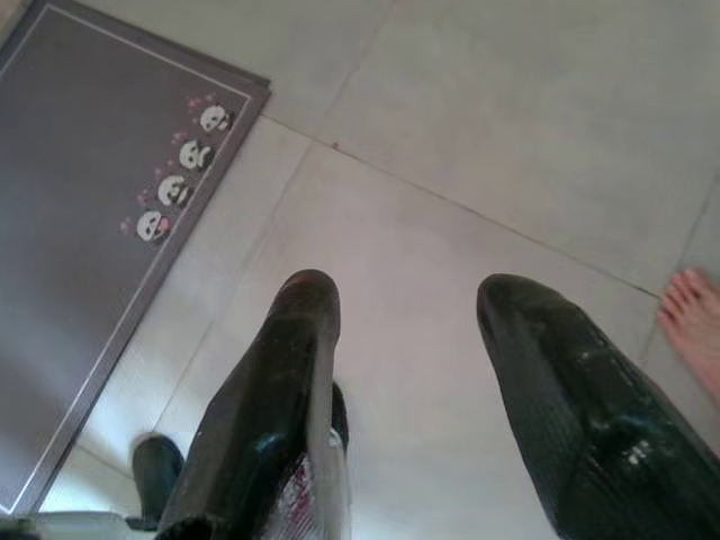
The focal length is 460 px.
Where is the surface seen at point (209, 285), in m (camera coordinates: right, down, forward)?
(-0.225, 0.035, 0.685)

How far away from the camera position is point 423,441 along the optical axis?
2.082 feet

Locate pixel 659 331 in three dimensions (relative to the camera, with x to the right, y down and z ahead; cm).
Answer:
(43.4, 10.1, 65.1)

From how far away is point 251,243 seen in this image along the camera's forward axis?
692mm

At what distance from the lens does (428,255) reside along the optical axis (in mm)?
678

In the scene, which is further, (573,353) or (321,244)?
(321,244)

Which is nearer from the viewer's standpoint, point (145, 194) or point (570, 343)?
point (570, 343)

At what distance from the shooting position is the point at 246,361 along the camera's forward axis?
6.7 cm

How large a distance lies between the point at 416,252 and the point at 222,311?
0.995 ft

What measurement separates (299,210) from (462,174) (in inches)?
10.06

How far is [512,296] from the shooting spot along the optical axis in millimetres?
86

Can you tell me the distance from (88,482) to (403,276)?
21.55 inches

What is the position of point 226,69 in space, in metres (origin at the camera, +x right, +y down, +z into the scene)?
(-0.216, -0.314, 0.740)

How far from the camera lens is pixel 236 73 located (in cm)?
73.8

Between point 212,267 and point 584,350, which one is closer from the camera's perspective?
point 584,350

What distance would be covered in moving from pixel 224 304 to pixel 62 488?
13.86 inches

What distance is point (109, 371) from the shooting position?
67.4 cm

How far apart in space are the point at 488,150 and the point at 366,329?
1.089 ft

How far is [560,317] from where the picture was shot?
7.3 cm

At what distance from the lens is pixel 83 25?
2.534 ft

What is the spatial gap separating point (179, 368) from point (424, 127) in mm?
521
